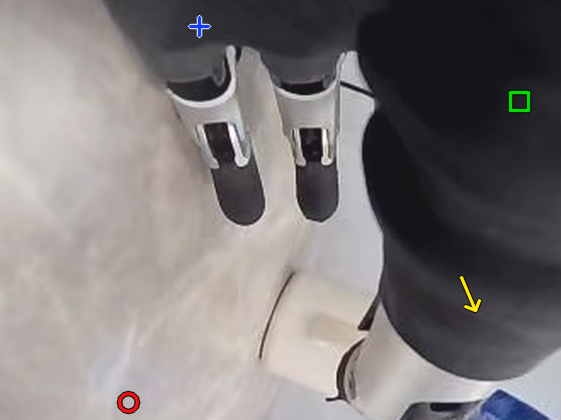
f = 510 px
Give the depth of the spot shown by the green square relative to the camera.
Approximately 54 millimeters.
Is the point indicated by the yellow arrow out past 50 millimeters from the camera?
Yes.
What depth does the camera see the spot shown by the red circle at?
Approximately 163 millimeters.
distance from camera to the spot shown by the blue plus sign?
Approximately 95 millimeters.
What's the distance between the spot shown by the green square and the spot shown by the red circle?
Approximately 149 millimeters.
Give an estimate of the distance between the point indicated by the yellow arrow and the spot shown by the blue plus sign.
Approximately 66 millimeters.
